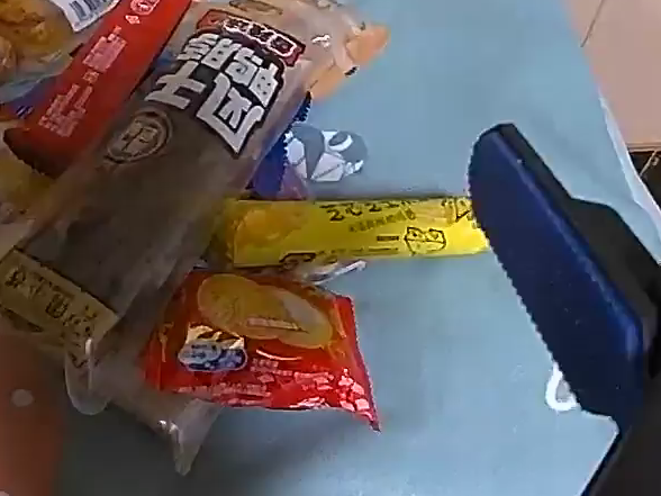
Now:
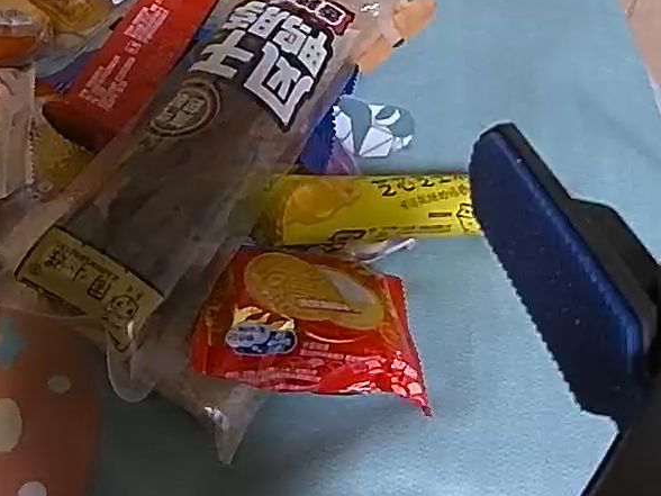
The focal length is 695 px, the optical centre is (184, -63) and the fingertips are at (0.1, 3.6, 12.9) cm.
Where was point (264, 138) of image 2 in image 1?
[216, 165]
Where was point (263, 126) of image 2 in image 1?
[215, 153]
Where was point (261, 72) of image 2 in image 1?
[213, 102]
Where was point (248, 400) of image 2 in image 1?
[203, 414]
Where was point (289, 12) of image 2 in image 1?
[241, 44]
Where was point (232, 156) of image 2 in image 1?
[184, 181]
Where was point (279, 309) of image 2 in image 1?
[230, 328]
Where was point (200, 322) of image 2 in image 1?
[154, 339]
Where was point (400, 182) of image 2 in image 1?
[349, 207]
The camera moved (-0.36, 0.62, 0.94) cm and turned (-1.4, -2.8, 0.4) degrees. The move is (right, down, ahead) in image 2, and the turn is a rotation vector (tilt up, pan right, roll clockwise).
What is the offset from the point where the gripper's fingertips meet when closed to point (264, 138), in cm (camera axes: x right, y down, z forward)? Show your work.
In image 1: (216, 165)
Lens distortion: too large to triangulate
Depth ≈ 21.1 cm
Right of the camera ≈ 2.5 cm
Down from the camera ≈ 6.3 cm
From the fingertips = (right, down, depth) - fingertips = (2.5, 6.3, 21.1) - (0.1, 3.6, 12.9) = (2.4, 2.7, 8.2) cm
If I closed now, would that point be between the fingertips? no
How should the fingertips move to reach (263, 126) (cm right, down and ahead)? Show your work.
In image 1: (215, 153)
Lens distortion: too large to triangulate
Depth ≈ 21.3 cm
Right of the camera ≈ 2.5 cm
Down from the camera ≈ 6.0 cm
From the fingertips = (right, down, depth) - fingertips = (2.5, 6.0, 21.3) - (0.1, 3.6, 12.9) = (2.4, 2.4, 8.4) cm
If I closed now, would that point be between the fingertips? no
